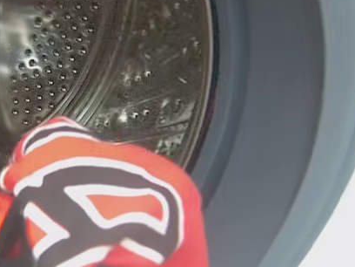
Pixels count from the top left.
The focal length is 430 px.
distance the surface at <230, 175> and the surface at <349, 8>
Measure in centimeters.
12.0 cm

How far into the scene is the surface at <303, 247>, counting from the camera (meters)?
0.227 m

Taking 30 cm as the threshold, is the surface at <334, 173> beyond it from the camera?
No

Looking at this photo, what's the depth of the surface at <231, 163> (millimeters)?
268 mm

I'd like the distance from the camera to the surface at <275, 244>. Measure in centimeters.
23.7 cm

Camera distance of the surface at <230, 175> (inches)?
10.6 in

